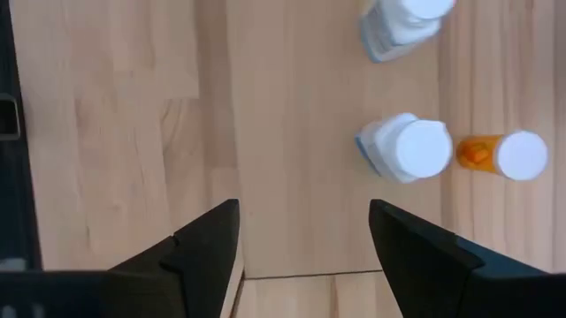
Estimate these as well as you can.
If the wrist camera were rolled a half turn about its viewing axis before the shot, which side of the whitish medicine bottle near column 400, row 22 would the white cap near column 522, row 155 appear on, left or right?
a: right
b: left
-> b
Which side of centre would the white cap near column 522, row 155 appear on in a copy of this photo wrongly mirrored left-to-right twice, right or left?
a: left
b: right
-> b
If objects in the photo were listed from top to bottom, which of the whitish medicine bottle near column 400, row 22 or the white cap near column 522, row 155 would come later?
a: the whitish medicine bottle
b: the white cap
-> b
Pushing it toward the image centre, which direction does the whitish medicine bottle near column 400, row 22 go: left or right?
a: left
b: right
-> a
